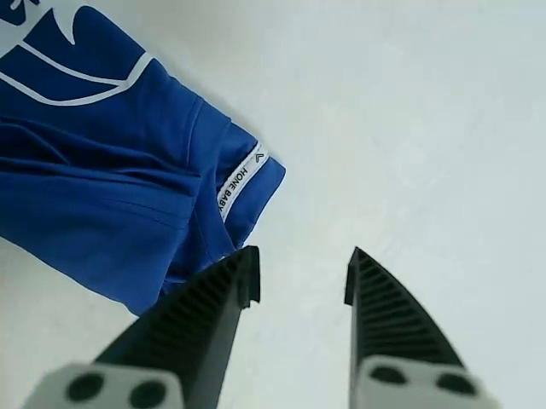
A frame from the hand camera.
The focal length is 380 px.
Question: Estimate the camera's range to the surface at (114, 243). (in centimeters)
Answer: 21.3 cm

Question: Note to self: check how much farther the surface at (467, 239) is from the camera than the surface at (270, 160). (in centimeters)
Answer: 3.5 cm

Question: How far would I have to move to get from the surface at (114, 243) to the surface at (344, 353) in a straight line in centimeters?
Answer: 16.5 cm

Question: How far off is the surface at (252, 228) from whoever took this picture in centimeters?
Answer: 23.2 cm

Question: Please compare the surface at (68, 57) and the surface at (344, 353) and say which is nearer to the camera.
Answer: The surface at (68, 57)

